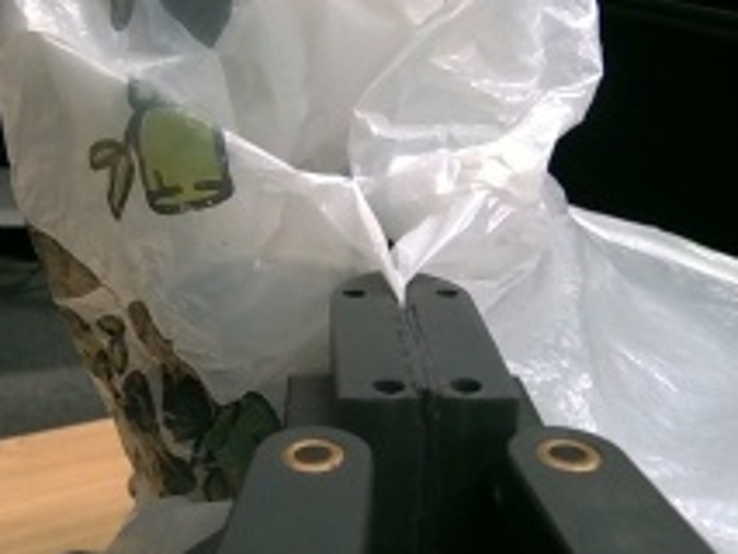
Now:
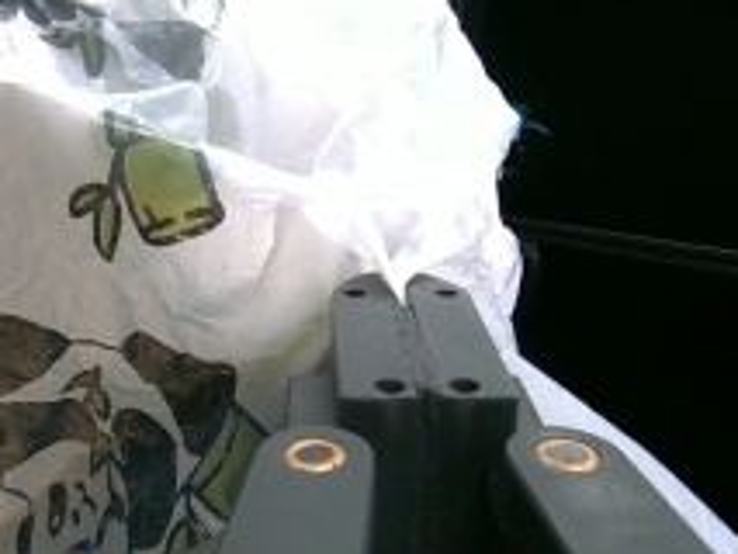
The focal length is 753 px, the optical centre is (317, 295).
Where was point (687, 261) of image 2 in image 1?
out of view
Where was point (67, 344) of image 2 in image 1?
moved
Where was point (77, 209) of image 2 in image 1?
moved
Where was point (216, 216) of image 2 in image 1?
moved
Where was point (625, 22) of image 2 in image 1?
out of view
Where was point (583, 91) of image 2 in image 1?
out of view
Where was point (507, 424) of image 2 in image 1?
on the gripper
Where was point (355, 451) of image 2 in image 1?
on the gripper
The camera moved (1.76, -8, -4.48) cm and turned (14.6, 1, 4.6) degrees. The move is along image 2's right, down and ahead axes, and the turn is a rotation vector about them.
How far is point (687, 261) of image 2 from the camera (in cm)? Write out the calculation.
In image 1: out of view, so can't triangulate
Depth by eye ≈ 117.5 cm
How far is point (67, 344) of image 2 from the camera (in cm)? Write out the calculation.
In image 1: it moved, so can't triangulate
Depth by eye ≈ 12.2 cm
